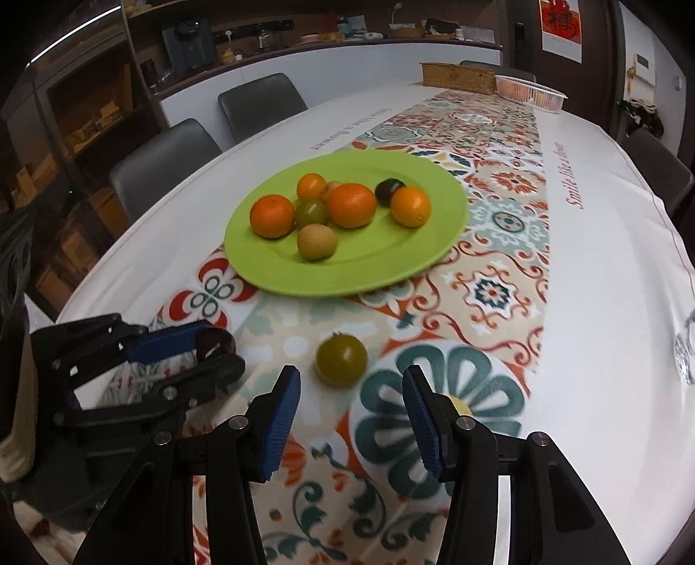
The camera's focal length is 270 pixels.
1. Edge to edge, how wide is the green fruit at x=341, y=360? Reply in plain English.
Around 1.1 inches, I'd say.
2. Along the viewing direction, how far away is the green fruit at x=341, y=360? Reply in plain English.
About 5.2 inches from the camera.
